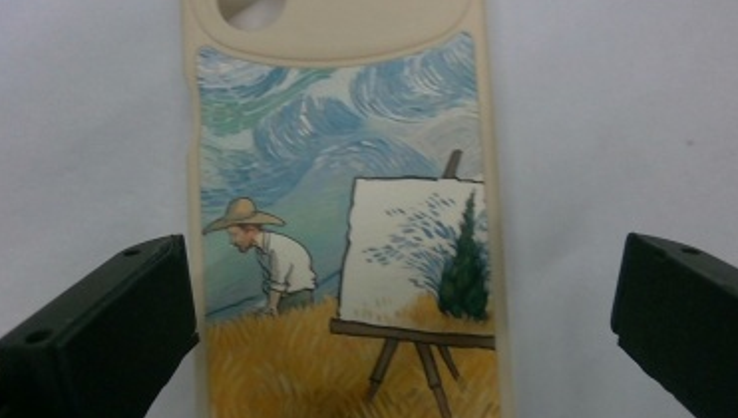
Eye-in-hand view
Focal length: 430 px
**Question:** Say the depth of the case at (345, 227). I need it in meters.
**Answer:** Roughly 0.114 m from the viewpoint.

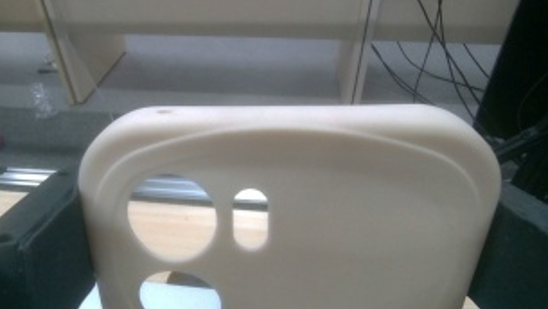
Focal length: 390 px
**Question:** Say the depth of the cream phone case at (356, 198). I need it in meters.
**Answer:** Roughly 0.074 m from the viewpoint.

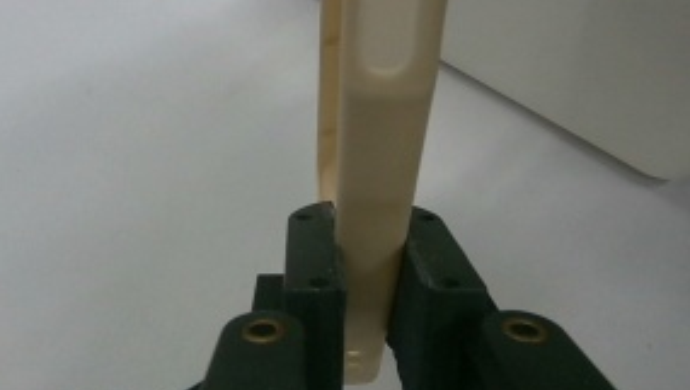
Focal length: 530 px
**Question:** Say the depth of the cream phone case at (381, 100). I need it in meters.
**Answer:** Roughly 0.073 m from the viewpoint.

